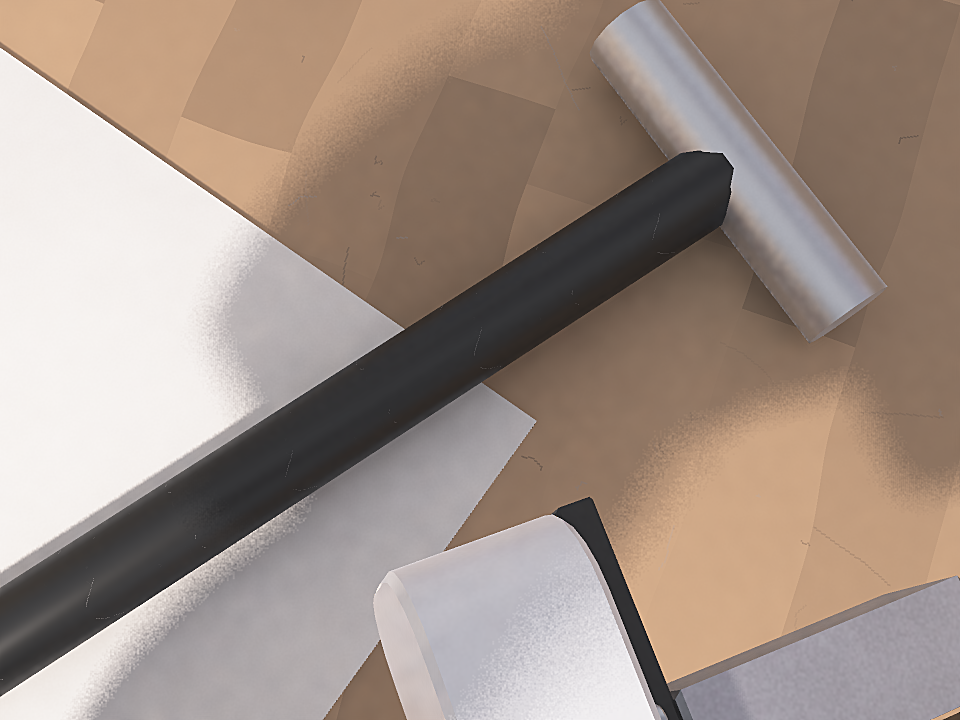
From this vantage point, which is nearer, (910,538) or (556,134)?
(910,538)

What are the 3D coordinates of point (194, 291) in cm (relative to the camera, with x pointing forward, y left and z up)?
(36.3, 8.6, 2.1)

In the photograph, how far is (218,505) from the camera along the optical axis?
32.2 cm

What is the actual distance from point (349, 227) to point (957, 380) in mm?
188

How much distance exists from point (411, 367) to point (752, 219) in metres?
0.107

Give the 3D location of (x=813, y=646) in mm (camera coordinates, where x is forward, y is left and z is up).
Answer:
(176, -48, -42)

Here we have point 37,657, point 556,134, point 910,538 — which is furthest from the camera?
point 556,134

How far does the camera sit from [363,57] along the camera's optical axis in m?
0.385

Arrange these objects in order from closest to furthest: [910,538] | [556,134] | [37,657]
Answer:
1. [37,657]
2. [910,538]
3. [556,134]

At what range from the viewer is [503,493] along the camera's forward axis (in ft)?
1.149

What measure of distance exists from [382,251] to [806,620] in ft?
0.539

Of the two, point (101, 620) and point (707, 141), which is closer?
point (101, 620)

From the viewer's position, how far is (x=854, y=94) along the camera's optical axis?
15.09 inches

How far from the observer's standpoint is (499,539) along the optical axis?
170 mm

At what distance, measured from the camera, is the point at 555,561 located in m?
0.165

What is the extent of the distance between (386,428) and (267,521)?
1.63 inches

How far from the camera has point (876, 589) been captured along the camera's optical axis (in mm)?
344

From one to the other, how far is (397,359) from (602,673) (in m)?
0.182

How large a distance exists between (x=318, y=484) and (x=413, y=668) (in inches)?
6.60

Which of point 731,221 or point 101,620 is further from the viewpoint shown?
point 731,221

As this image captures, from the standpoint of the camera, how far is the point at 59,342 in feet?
1.176

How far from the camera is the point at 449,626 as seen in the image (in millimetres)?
158

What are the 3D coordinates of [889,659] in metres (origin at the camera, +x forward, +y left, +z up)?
(0.177, -0.060, -0.044)
